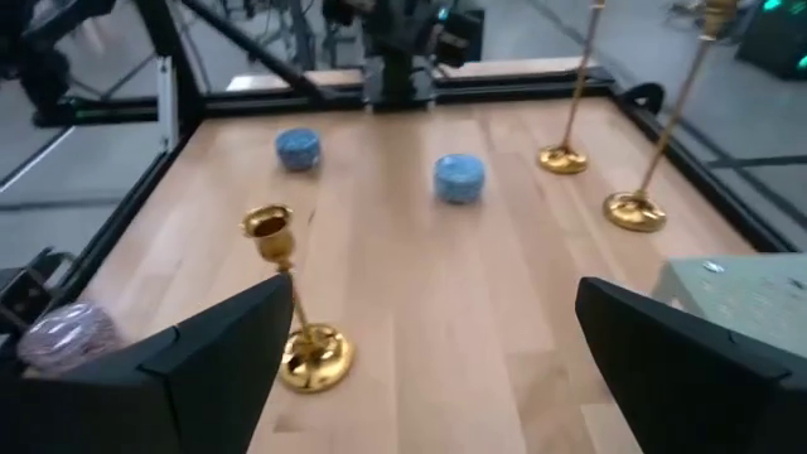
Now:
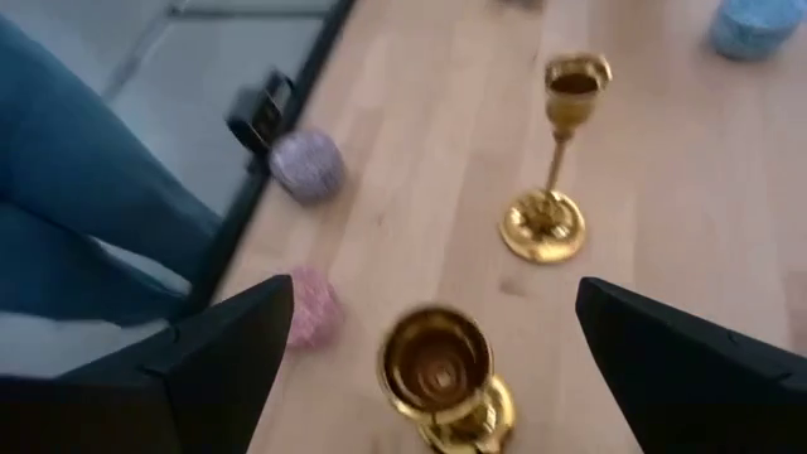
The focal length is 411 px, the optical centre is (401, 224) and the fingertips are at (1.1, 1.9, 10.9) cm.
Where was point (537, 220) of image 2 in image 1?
[305, 350]
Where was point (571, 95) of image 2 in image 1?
[271, 234]
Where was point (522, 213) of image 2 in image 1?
[291, 350]
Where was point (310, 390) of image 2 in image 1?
out of view
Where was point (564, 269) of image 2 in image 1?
[338, 387]
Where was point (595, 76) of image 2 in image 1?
[283, 216]
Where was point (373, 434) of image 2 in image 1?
out of view
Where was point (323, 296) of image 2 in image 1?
out of view
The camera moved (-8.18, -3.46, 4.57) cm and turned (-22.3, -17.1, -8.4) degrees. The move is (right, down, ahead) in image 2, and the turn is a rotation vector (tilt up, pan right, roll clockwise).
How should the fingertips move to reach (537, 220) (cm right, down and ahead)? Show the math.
In image 1: (305, 350)
Lens distortion: small
With the camera's turn undone = (305, 350) rotated by (22.3, 17.1, 8.4) degrees = (427, 179)
Parallax in x = 427 - 537 = -110 px
Pixels from centre = 427 - 401 = 26 px
Depth = (focal length · move right - pixels from centre · move ahead) / parallax = (411 · (-8.18) - 26 · 4.57) / (-110) = (-3361.98 - 118.82) / (-110) = -3480.8 / (-110) = 31.6 cm
Right of the camera ≈ 10.6 cm
Down from the camera ≈ -0.4 cm
Offset = (right, down, depth) - fingertips = (10.6, -0.4, 31.6) - (1.1, 1.9, 10.9) = (9.5, -2.3, 20.7) cm
Would the fingertips close on that exact spot? no
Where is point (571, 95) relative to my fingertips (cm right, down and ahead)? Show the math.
In image 1: (271, 234)
Lens distortion: small
With the camera's turn undone = (271, 234) rotated by (22.3, 17.1, 8.4) degrees = (406, 59)
Parallax in x = 406 - 571 = -165 px
Pixels from centre = 406 - 401 = 5 px
Depth = (focal length · move right - pixels from centre · move ahead) / parallax = (411 · (-8.18) - 5 · 4.57) / (-165) = (-3361.98 - 22.85) / (-165) = -3384.83 / (-165) = 20.5 cm
Right of the camera = (x - centre x) · depth / focal length = (571 - 401) · 20.5 / 411 = 8.5 cm
Down from the camera = (y - centre y) · depth / focal length = (95 - 224) · 20.5 / 411 = -6.4 cm
Offset = (right, down, depth) - fingertips = (8.5, -6.4, 20.5) - (1.1, 1.9, 10.9) = (7.4, -8.3, 9.6) cm
Would the fingertips close on that exact spot? no
